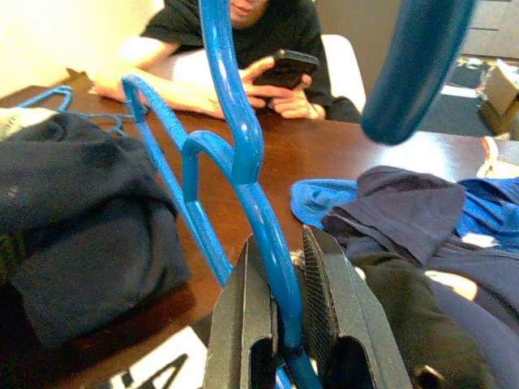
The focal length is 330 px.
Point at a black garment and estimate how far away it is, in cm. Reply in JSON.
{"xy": [89, 206], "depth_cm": 22.3}
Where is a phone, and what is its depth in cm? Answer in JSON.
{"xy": [293, 64], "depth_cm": 50.8}
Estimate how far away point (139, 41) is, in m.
0.702
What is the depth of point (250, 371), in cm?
6.5
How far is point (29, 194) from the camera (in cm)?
19.2
